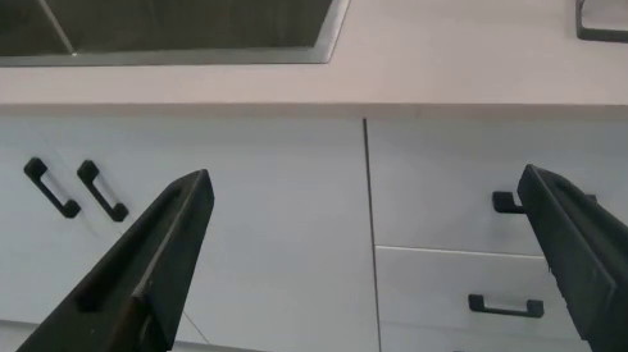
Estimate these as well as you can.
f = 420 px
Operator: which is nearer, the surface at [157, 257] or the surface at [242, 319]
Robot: surface at [157, 257]
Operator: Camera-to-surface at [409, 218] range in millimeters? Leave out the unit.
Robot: 513
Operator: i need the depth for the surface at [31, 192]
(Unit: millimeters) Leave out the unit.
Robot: 609
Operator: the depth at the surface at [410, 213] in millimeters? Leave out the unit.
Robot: 507
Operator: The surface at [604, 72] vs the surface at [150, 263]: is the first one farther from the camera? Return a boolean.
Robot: true
